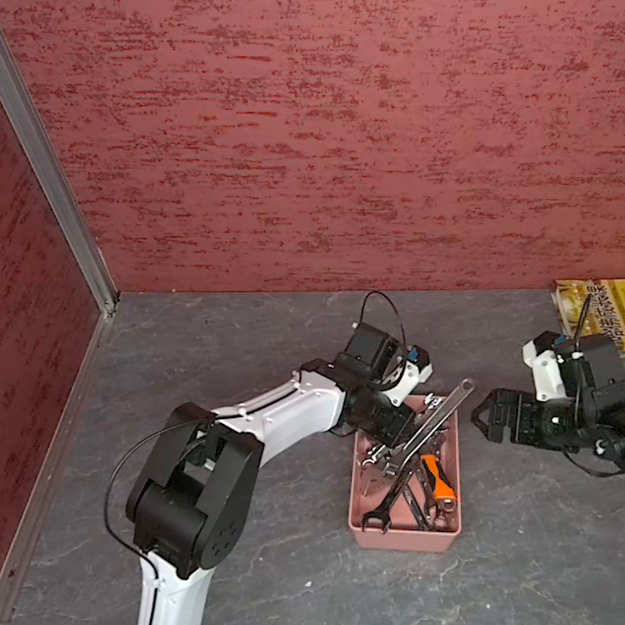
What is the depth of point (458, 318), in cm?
121.0
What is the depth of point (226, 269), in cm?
122.4
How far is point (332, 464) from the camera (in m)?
0.992
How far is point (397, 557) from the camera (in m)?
0.900
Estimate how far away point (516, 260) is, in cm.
120.6
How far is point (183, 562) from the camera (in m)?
0.544
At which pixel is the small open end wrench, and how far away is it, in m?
(302, 515), 0.946 m
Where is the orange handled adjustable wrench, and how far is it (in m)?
(443, 488), 0.893 m
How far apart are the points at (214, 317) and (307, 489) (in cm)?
42.1
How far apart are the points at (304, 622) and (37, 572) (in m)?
0.395
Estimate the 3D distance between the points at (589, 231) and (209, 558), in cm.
91.6
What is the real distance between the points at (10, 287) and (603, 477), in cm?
89.4
